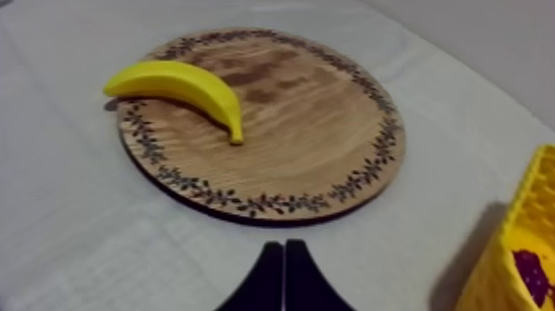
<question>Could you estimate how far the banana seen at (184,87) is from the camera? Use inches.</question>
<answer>14.5 in</answer>
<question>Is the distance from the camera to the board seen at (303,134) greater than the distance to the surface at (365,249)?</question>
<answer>yes</answer>
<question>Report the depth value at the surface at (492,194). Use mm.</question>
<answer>385 mm</answer>
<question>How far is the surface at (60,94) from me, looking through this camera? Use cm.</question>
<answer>37.2 cm</answer>
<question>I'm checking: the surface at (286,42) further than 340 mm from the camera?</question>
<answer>yes</answer>
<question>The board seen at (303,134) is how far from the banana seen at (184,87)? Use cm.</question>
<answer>12.6 cm</answer>
